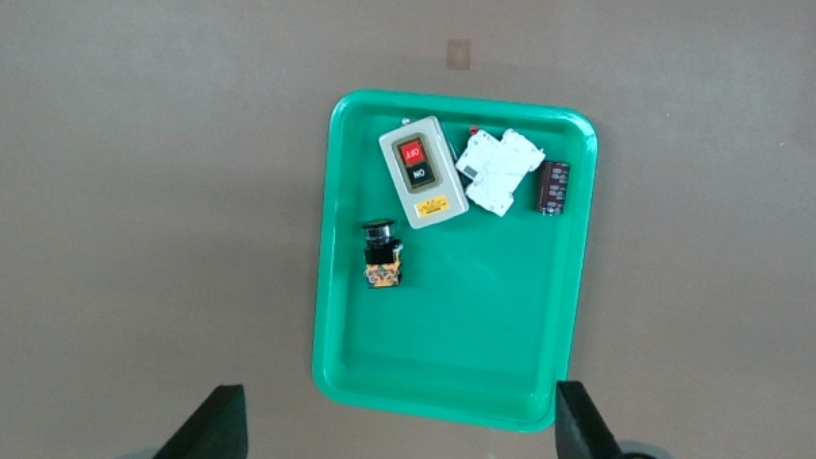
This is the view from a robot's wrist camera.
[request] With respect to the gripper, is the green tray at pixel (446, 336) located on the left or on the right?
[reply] right
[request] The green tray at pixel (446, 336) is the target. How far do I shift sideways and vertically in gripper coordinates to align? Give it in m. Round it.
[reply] 0.02 m right; 0.12 m down
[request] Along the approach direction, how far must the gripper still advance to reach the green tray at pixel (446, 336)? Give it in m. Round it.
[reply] 0.39 m
